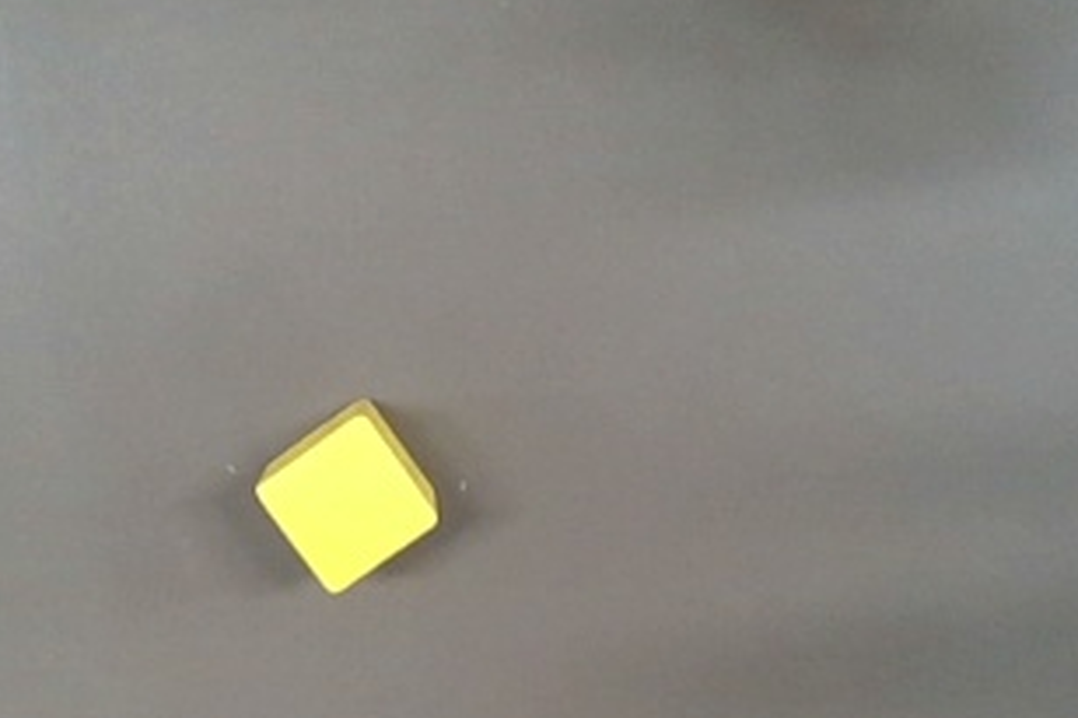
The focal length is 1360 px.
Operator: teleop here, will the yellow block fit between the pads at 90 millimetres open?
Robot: yes
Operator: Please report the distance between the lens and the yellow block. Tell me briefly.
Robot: 485 millimetres, roughly.
